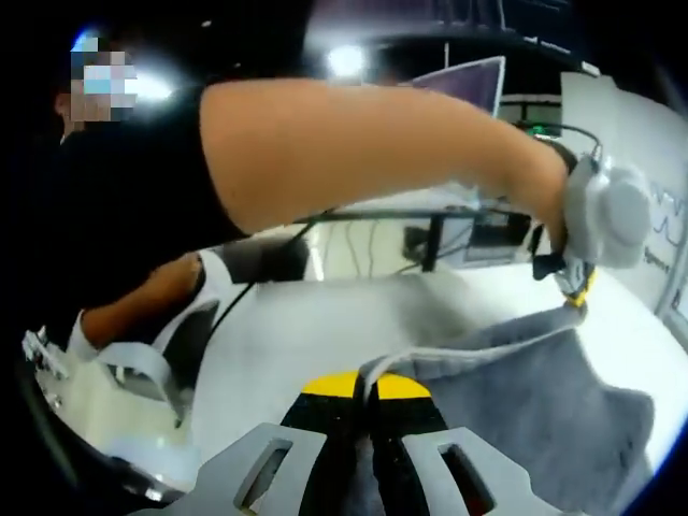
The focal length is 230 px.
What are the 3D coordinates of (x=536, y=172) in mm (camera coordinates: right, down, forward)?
(116, -62, 105)

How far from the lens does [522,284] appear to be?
37.1 centimetres

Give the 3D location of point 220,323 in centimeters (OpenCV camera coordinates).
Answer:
(-16.5, 6.6, 23.4)

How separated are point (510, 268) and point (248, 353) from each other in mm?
520

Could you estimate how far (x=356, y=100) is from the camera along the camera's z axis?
0.102 metres

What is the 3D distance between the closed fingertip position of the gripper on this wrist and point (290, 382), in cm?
10.1

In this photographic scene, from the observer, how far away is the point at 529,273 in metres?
0.419

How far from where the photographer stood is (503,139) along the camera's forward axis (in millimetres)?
109

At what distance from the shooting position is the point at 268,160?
0.351 feet

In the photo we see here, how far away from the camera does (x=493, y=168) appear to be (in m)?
0.123

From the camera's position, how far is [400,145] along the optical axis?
0.383 ft

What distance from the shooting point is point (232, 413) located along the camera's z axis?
14.0cm

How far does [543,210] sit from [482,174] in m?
0.051

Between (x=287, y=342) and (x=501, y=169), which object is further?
(x=287, y=342)

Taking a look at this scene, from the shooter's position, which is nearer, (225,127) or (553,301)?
(225,127)

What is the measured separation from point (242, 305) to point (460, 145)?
0.292m

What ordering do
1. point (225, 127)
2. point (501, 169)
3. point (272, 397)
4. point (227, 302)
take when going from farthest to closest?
point (227, 302)
point (272, 397)
point (501, 169)
point (225, 127)

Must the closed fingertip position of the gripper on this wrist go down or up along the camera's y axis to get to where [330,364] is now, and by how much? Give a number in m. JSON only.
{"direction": "down", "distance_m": 0.037}

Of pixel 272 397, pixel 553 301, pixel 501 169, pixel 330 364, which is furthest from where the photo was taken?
pixel 553 301

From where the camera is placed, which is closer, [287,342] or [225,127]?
[225,127]

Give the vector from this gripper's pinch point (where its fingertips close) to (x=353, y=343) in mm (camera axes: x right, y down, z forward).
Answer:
(-16, 24, 105)

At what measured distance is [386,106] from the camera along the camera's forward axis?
0.105 m

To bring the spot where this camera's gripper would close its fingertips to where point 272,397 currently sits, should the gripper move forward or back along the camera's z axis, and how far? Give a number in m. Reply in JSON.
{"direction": "forward", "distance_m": 0.036}

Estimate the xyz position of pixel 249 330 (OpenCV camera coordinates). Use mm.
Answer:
(-122, 71, 232)

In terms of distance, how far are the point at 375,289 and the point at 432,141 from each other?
0.237 meters

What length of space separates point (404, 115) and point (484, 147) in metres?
0.056

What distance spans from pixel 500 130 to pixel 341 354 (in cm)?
23.6
